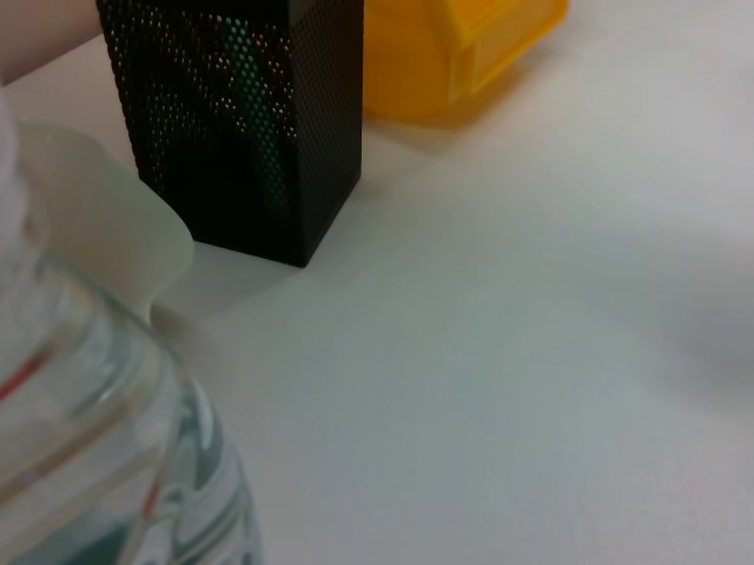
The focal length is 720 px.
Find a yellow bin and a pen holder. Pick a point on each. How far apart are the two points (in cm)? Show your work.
Yellow bin: at (432, 52), depth ≈ 32.3 cm
Pen holder: at (239, 91), depth ≈ 24.2 cm
Offset in the image plane ≈ 8.2 cm
Depth offset = 32.3 - 24.2 = 8.1 cm
Distance = sqrt(offset in the image plane^2 + depth offset^2) = sqrt(8.2^2 + 8.1^2) = 11.5 cm
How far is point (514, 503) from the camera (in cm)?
22.0
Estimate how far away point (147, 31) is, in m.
0.238
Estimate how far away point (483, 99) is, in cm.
39.2
